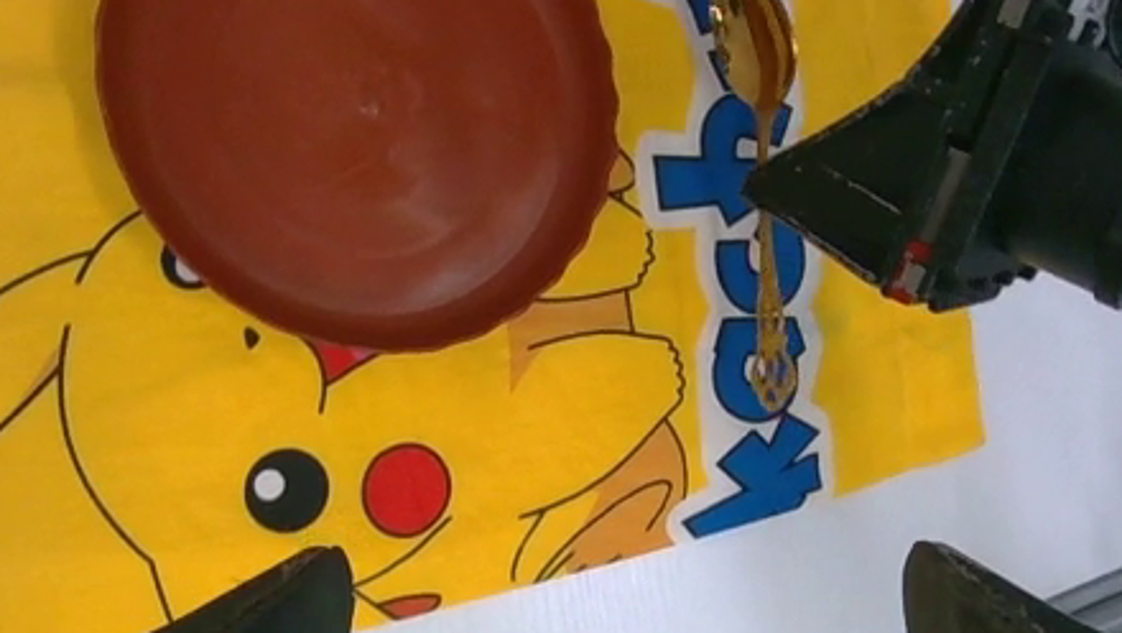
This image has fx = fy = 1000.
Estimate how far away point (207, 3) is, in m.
0.321
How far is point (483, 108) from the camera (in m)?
0.366
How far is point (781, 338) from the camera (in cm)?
43.8
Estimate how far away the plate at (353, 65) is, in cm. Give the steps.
Actual size: about 17.4 cm
Edge pixels: (98, 86), (613, 86)
Apparent size = 613 - 98 = 515 px
Depth = focal length * actual size / apparent size = 1000 * 17.4 / 515 = 33.8 cm
